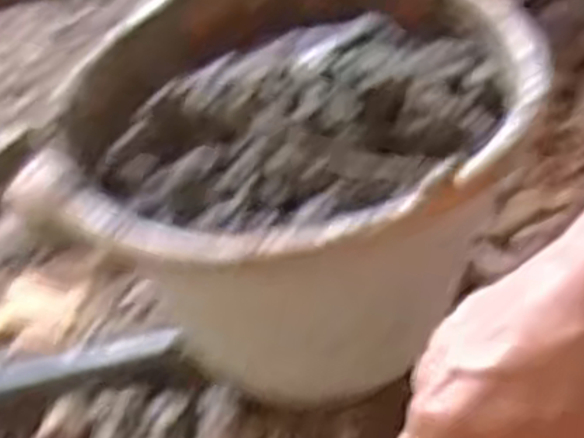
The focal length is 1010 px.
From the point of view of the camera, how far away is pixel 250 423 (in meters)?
0.667

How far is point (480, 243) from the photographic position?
0.759 metres

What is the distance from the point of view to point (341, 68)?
1.969ft

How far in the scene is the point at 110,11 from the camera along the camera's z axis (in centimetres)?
94.8

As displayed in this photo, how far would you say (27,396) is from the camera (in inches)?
26.55

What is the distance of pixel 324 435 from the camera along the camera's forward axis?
2.214 ft

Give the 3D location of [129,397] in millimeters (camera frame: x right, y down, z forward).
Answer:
(-108, 120, 674)

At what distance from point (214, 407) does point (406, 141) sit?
22.2 centimetres

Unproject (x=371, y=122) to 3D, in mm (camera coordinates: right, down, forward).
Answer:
(45, -54, 574)

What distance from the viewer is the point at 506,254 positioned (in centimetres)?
74.9

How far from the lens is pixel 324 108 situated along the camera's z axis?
569 millimetres

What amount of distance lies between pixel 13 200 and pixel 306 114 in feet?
1.071

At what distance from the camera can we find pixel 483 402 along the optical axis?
34.1cm

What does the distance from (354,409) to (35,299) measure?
0.251m

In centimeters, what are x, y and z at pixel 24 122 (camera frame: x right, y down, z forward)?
(-22.4, -8.0, 85.4)
